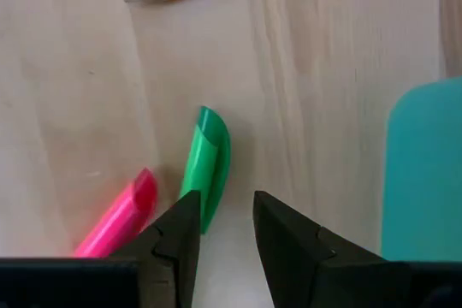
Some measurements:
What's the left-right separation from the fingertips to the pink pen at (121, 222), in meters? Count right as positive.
-0.044
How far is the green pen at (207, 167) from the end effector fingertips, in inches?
0.7
